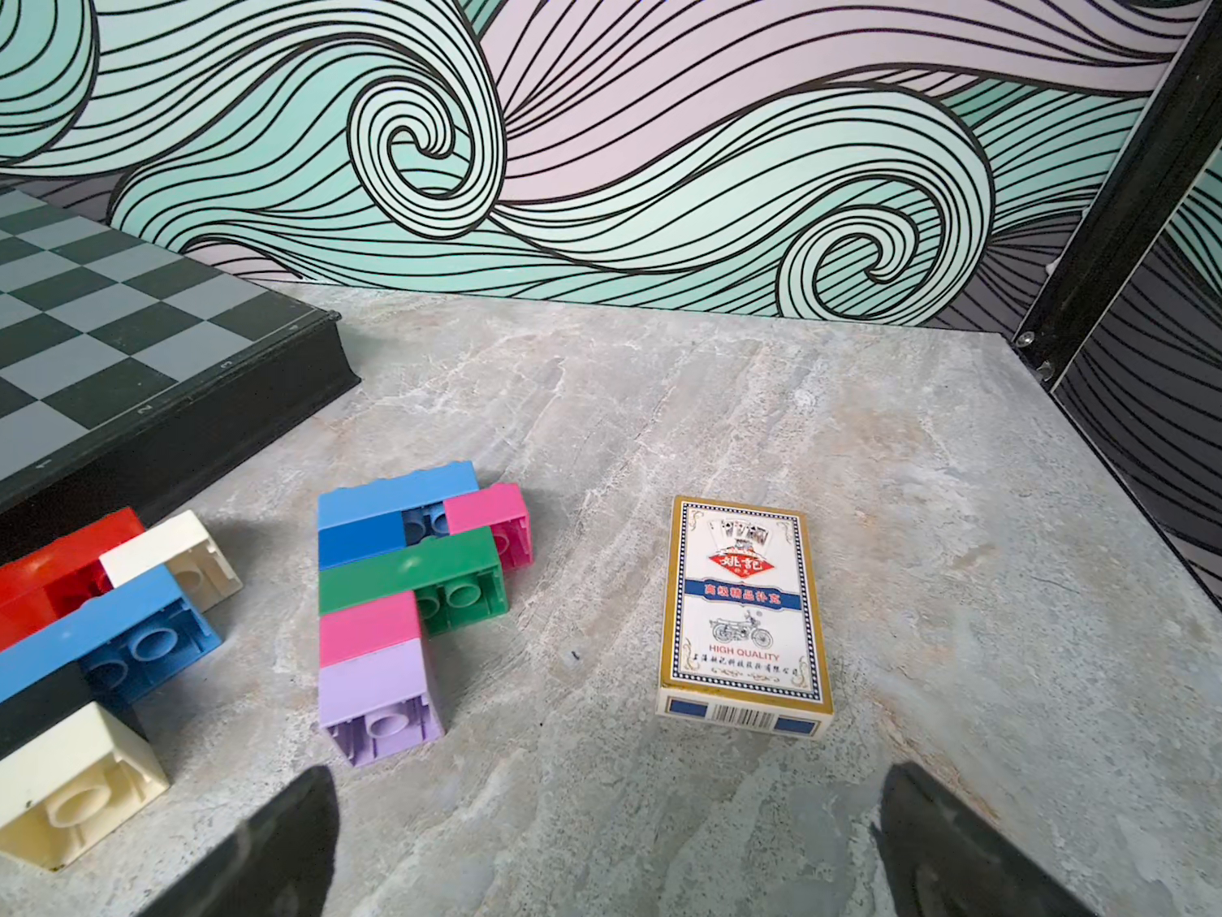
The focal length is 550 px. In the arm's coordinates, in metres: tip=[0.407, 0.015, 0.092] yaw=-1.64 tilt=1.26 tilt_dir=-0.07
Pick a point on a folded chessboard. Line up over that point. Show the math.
Folded chessboard: at (16, 337)
Going straight down, the gripper lands at: (593, 905)
Offset right in the picture ≈ -0.293 m
Offset up in the picture ≈ 0.204 m
Picture right, in the arm's axes = (cos(yaw), sin(yaw)) = (cos(-1.64), sin(-1.64)) = (-0.069, -0.998)
Picture up, in the arm's axes = (-sin(yaw), cos(yaw)) = (0.998, -0.069)
Move = offset right · picture right + offset up · picture up = -0.293 · (-0.069, -0.998) + 0.204 · (0.998, -0.069) = (0.224, 0.278) m
New position = tip + move = (0.407, 0.015) + (0.224, 0.278) = (0.631, 0.293) m
Length of the move = √(0.224² + 0.278²) = 0.357 m
Lined up before the move (within 0.02 m)? 0.357 ≥ 0.02, so no
